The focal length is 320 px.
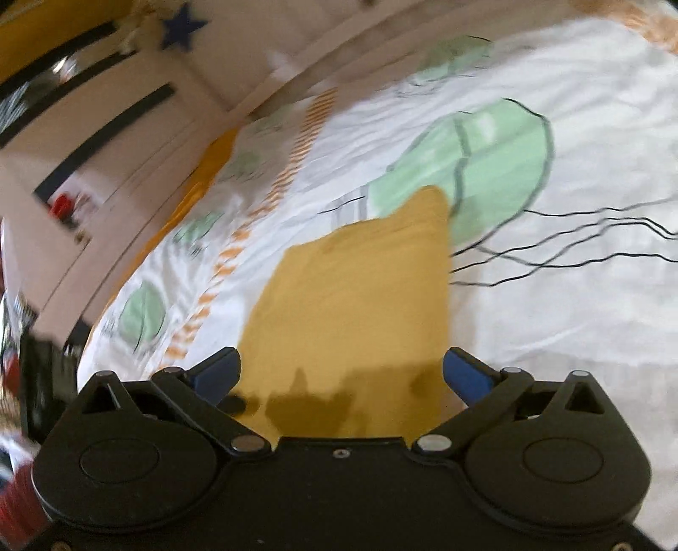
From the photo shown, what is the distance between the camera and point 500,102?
29.1cm

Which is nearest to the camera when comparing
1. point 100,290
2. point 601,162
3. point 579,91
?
point 601,162

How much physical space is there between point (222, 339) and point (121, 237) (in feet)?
2.311

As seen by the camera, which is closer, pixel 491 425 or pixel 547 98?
pixel 491 425

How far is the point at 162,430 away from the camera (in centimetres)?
5.4

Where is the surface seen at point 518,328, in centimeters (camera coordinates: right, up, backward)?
(9.7, -2.7, -15.6)

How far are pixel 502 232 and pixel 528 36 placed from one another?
54.5cm

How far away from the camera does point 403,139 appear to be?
40.2 cm

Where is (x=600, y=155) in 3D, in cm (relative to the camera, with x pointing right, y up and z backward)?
(20.6, 9.9, -17.7)

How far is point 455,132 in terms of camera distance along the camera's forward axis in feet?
1.046

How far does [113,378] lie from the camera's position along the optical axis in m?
0.072

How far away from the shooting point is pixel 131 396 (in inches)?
2.85

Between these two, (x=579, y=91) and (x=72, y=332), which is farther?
(x=72, y=332)

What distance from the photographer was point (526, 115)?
26.3cm

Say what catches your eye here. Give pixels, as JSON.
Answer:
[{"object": "red knitted sleeve", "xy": [17, 509]}]

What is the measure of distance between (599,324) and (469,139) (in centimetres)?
25.4

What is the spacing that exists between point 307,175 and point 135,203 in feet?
2.116

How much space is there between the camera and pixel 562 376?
12.0cm
